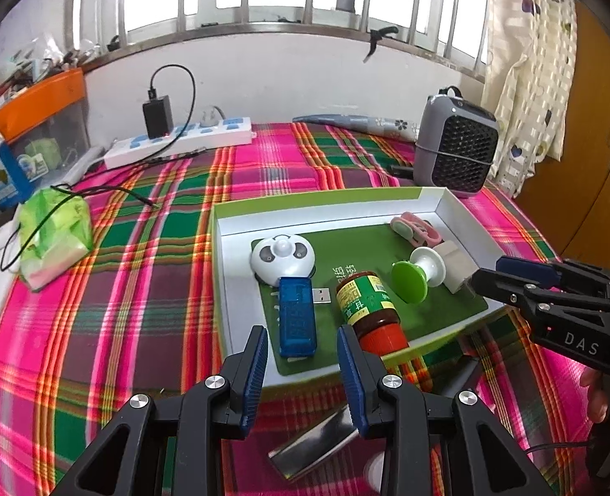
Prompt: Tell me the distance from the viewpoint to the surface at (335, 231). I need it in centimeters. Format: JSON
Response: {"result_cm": 23}

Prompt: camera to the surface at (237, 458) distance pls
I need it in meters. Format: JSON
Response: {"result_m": 0.10}

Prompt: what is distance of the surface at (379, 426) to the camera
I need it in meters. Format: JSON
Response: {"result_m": 0.06}

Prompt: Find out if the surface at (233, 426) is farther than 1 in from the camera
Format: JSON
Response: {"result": true}

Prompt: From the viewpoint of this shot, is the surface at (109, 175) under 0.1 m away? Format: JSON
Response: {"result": false}

